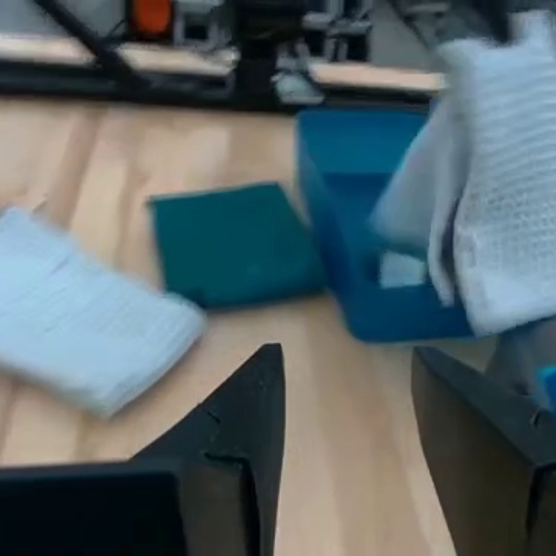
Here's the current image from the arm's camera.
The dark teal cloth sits 39.7 cm from the camera.
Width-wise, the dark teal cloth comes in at 12.0 cm.
